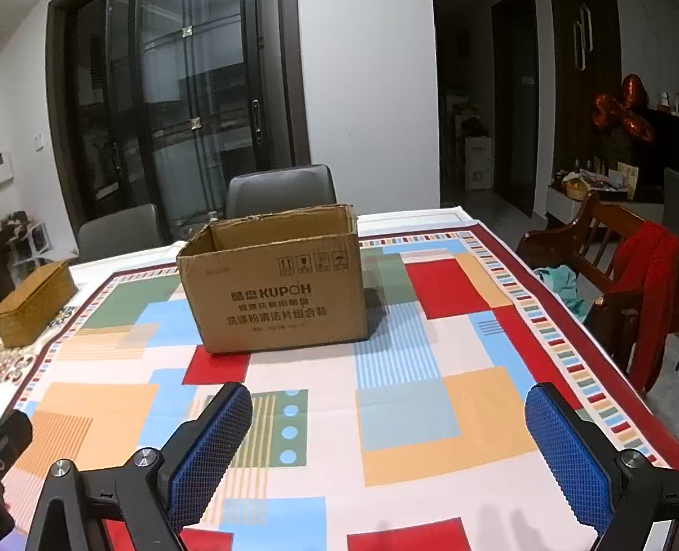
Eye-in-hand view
Operator: How far back from the lens is pixel x=384, y=325?
Robot: About 48.7 cm.
Operator: Is it pixel x=352, y=176 or pixel x=277, y=305 that's closer to the camera?
Robot: Pixel x=277, y=305.
Operator: What's nearer the camera in this picture, pixel x=215, y=6 or pixel x=574, y=207?
Robot: Pixel x=215, y=6.
Operator: How far does the camera sit from pixel x=320, y=383?
Robot: About 40.4 cm.
Operator: Estimate depth: pixel x=296, y=395.
Robot: About 39.1 cm.
